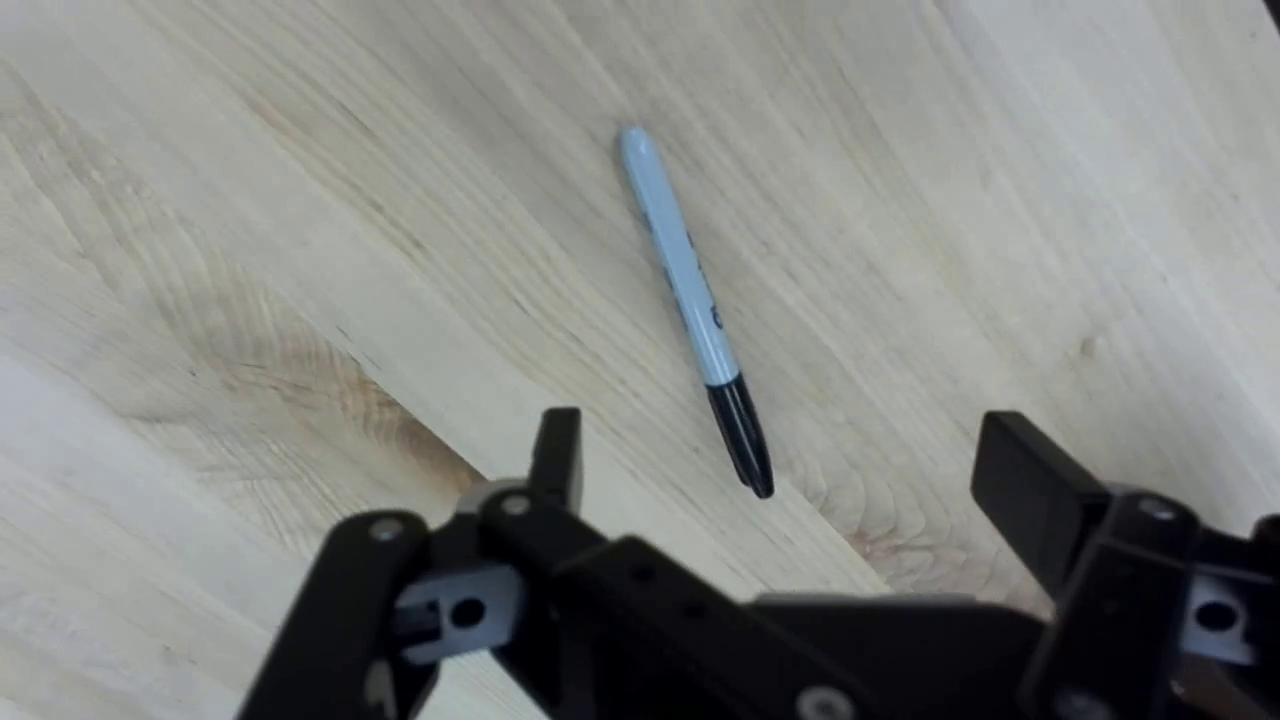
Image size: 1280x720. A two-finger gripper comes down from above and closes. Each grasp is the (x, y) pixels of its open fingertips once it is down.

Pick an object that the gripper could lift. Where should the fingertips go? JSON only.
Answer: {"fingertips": [[657, 341], [753, 310]]}

